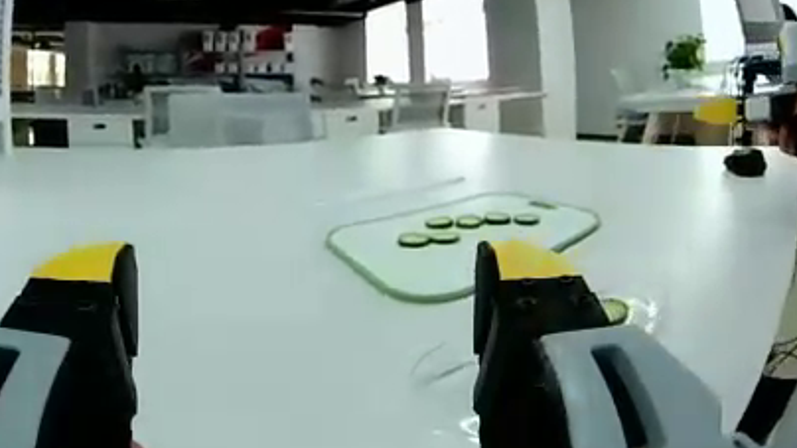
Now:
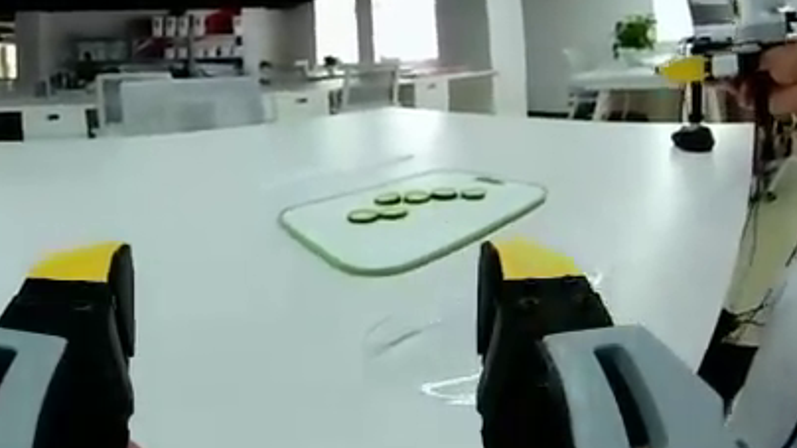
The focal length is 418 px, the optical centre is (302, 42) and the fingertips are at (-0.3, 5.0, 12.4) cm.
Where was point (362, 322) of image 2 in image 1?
[408, 350]
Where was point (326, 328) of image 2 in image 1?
[370, 356]
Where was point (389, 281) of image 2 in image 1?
[440, 308]
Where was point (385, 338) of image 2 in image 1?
[434, 369]
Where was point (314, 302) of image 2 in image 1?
[357, 326]
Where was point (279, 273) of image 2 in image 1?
[322, 294]
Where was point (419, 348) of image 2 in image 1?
[466, 380]
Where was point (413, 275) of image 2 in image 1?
[464, 303]
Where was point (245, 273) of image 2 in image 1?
[287, 294]
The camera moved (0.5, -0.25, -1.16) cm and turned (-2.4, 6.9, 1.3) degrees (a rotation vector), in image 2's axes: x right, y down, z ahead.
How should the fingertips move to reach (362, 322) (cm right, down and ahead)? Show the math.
Match in image 1: (408, 350)
Lens distortion: too large to triangulate
Depth by eye: about 23.5 cm
Right of the camera: about 4.0 cm
Down from the camera: about 19.0 cm
From the fingertips = (right, down, depth) - fingertips = (4.0, 19.0, 23.5) - (-0.3, 5.0, 12.4) = (4.3, 14.0, 11.1) cm
Between the fingers? no
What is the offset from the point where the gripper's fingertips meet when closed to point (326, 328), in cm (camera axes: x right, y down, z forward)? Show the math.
Match in image 1: (370, 356)
Lens distortion: too large to triangulate
Depth by eye: about 23.1 cm
Right of the camera: about 1.6 cm
Down from the camera: about 19.1 cm
From the fingertips = (right, down, depth) - fingertips = (1.6, 19.1, 23.1) - (-0.3, 5.0, 12.4) = (1.9, 14.1, 10.7) cm
Between the fingers? no
